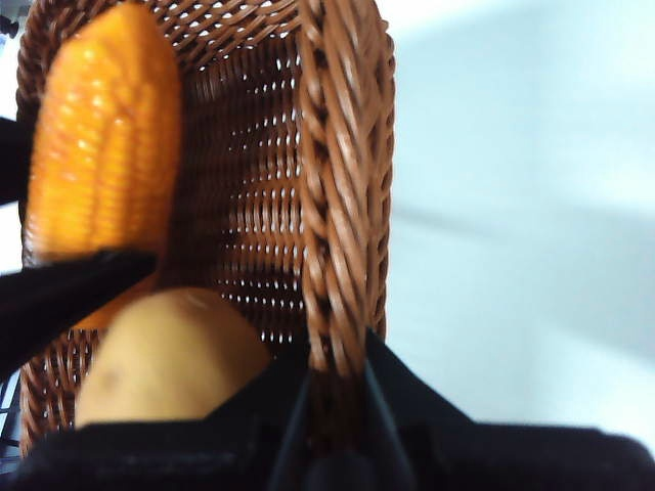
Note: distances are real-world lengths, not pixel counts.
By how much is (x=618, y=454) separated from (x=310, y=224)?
71 millimetres

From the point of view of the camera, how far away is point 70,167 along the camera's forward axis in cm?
16.0

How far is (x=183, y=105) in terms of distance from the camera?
222 millimetres

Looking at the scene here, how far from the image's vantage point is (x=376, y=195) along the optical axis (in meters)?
0.11

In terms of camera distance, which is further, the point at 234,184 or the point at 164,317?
the point at 234,184

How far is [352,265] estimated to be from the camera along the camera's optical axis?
0.10m

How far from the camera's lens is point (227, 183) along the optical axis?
20.2 cm

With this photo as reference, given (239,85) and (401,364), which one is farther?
(239,85)

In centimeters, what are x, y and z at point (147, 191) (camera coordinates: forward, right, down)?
(17.2, -7.0, -1.9)

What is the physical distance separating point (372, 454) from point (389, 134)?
0.08m

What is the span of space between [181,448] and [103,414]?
80 millimetres

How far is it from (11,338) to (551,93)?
0.936 feet

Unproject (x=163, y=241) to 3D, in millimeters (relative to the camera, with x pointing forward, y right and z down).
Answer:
(188, -70, -1)

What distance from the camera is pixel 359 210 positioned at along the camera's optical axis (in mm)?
104

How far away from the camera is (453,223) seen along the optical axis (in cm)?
29.4

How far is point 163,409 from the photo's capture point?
116 millimetres
